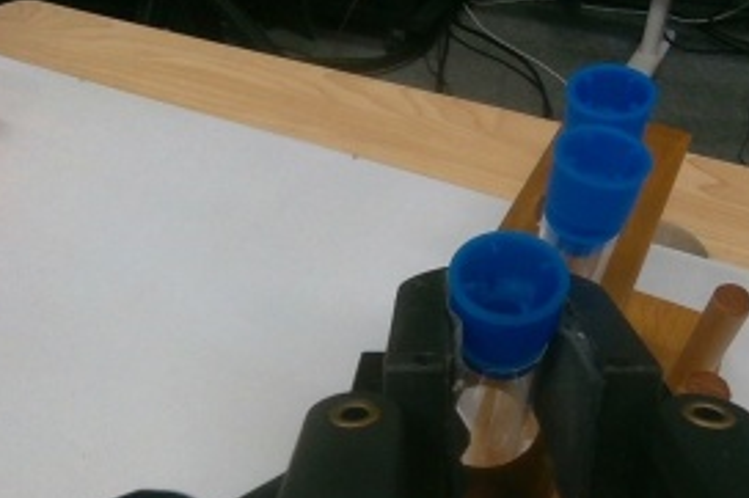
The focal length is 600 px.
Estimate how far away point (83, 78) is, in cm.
40.7
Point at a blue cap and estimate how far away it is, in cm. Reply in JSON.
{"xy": [508, 271], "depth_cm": 8.7}
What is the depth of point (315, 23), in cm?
141.4
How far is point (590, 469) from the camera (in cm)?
7.6
